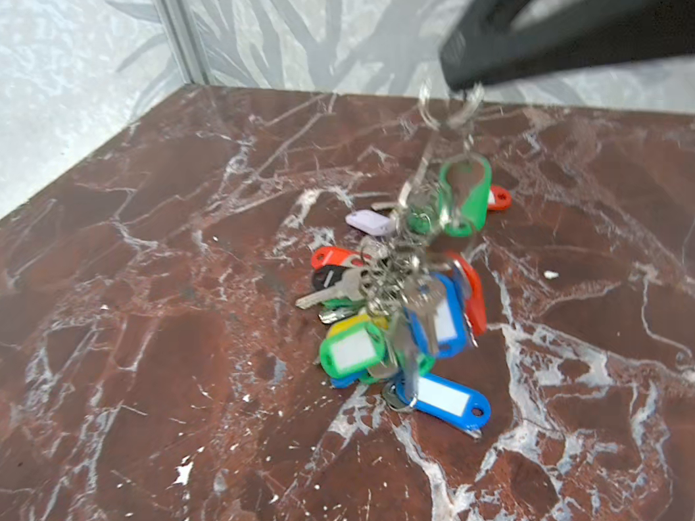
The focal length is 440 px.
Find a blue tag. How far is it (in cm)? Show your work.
Pixel: (447, 400)
Opposite edges: (417, 389), (489, 418)
Apparent span = sqrt((489 - 417)^2 + (418 - 389)^2) = 78 px
Actual span: about 3.7 cm
Distance from the camera = focal length * actual span / apparent span = 440 * 3.7 / 78 = 20.9 cm
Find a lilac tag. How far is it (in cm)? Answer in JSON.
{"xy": [359, 217], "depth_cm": 34.5}
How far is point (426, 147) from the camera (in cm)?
38.6
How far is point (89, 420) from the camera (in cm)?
28.2
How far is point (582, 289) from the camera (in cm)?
26.2
